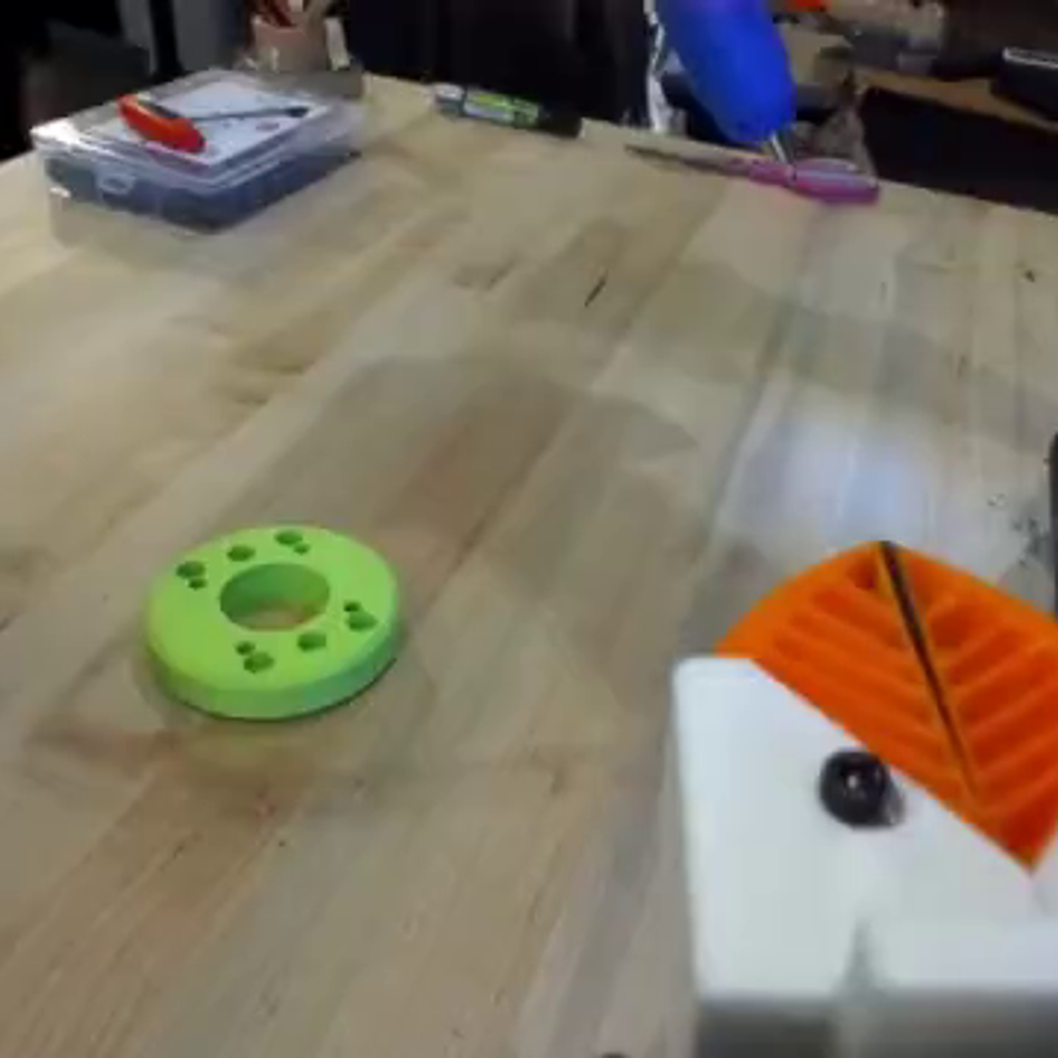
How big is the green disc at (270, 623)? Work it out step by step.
Actual size: about 8.4 cm
Endpoints: (148, 623), (398, 623)
Apparent size = 398 - 148 = 250 px
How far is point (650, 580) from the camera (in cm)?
44.6
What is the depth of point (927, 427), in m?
0.58
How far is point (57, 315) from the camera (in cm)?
56.8
